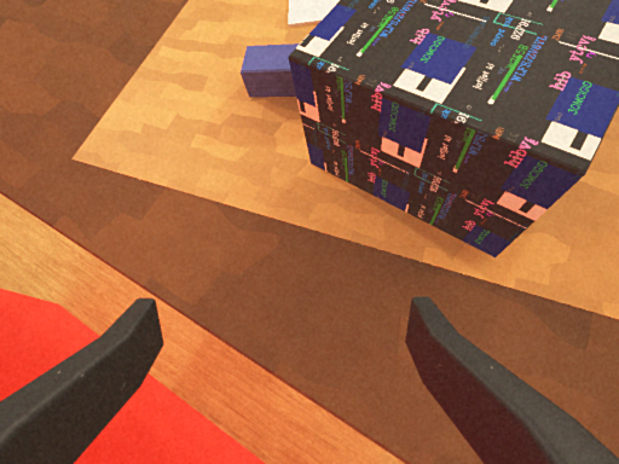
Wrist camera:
Does the box at 461,105 appear deeper in the image than the block at 268,70?
A. Yes B. No
Answer: B. No
Distance of point 352,163 from the lens?
A. 1.4 inches B. 2.7 inches C. 9.1 inches D. 4.9 inches
Answer: C. 9.1 inches
Depth reading at point 192,305?
A. 18.2 inches B. 4.7 inches C. 2.4 inches D. 9.3 inches
Answer: D. 9.3 inches
Of point 337,175 and point 28,227, which one is farther from the camera?
A. point 337,175 B. point 28,227
Answer: B. point 28,227
How far off is point 284,123 from whoever took this picture?
A. 5.6 inches B. 11.4 inches
Answer: B. 11.4 inches
what's the real distance the box at 461,105 to the block at 268,70
A. 7.0 inches B. 12.7 inches C. 3.8 inches
Answer: A. 7.0 inches
Tell me the distance from the viewpoint to point 99,268.
A. 27.8 inches B. 97.4 inches C. 52.0 inches D. 14.8 inches
Answer: C. 52.0 inches
